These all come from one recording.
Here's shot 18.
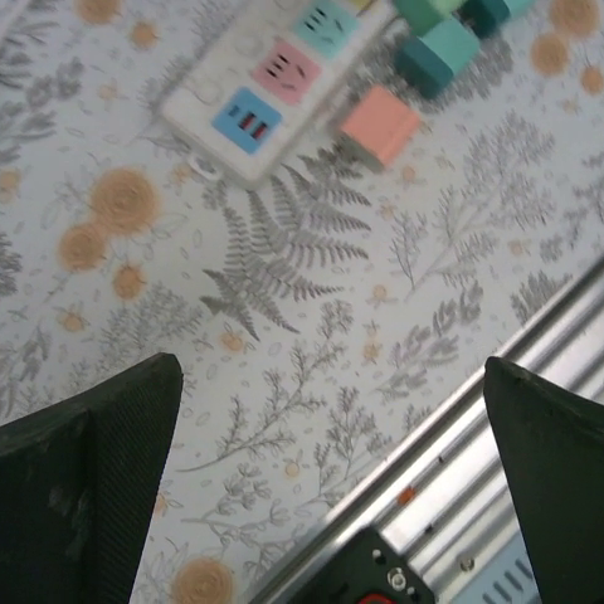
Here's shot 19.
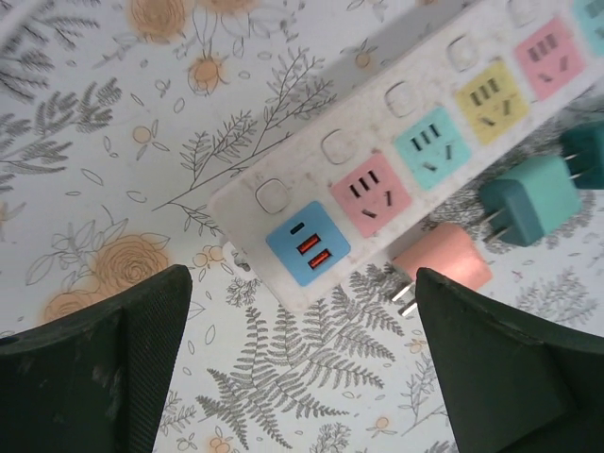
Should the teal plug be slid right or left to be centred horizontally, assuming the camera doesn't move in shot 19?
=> Left
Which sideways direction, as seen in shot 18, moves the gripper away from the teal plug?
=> Left
